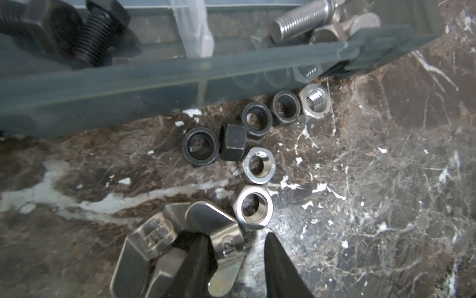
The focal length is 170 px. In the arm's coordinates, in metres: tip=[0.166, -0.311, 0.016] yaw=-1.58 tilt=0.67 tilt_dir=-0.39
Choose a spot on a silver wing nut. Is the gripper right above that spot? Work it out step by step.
Silver wing nut: pixel (223, 245)
Where the gripper would land: (234, 245)
Offset right in the image ≈ -0.008 m
Offset up in the image ≈ 0.003 m
Image right, in the arm's axes = (cos(yaw), sin(yaw)) = (cos(-1.58), sin(-1.58)) = (-0.009, -1.000)
Image up, in the arm's axes = (-sin(yaw), cos(yaw)) = (1.000, -0.009)
Move = offset right × image right + offset up × image up = -0.008 × (-0.009, -1.000) + 0.003 × (1.000, -0.009) = (0.003, 0.008) m
New position = tip + move = (0.166, -0.311) + (0.003, 0.008) = (0.169, -0.303) m
Length of the move = √(0.003² + 0.008²) = 0.009 m
Lined up (within 0.02 m)? 0.009 < 0.02, so yes
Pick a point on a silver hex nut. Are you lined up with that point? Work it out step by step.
Silver hex nut: pixel (253, 206)
Where the gripper would land: (234, 245)
Offset right in the image ≈ 0.015 m
Offset up in the image ≈ 0.017 m
Image right, in the arm's axes = (cos(yaw), sin(yaw)) = (cos(-1.58), sin(-1.58)) = (-0.009, -1.000)
Image up, in the arm's axes = (-sin(yaw), cos(yaw)) = (1.000, -0.009)
Move = offset right × image right + offset up × image up = 0.015 × (-0.009, -1.000) + 0.017 × (1.000, -0.009) = (0.017, -0.015) m
New position = tip + move = (0.166, -0.311) + (0.017, -0.015) = (0.183, -0.326) m
Length of the move = √(0.017² + (-0.015)²) = 0.023 m
Lined up (within 0.02 m)? 0.023 ≥ 0.02, so no
